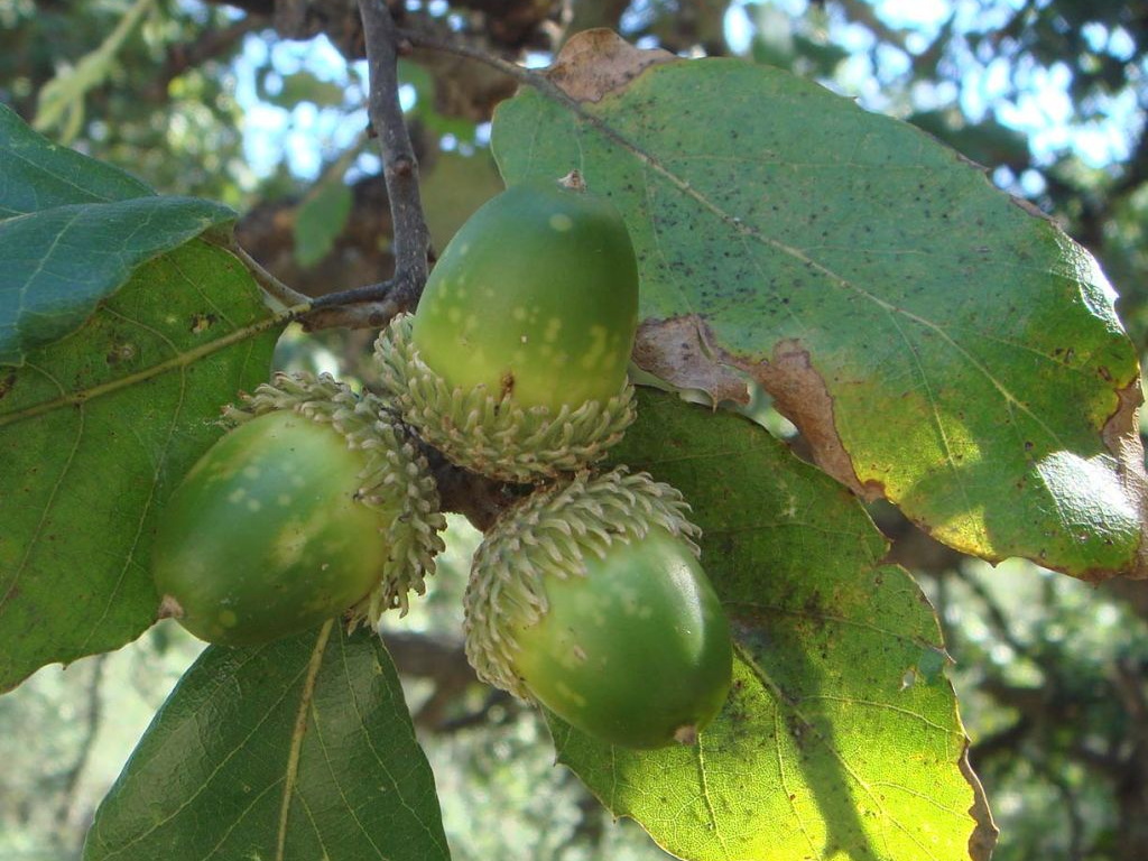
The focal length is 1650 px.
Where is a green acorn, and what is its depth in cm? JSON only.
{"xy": [521, 335], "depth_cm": 17.2}
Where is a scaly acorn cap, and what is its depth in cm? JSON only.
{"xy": [494, 418], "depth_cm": 17.5}
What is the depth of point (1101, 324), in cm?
17.9
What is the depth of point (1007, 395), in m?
0.179
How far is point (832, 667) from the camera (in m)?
0.192
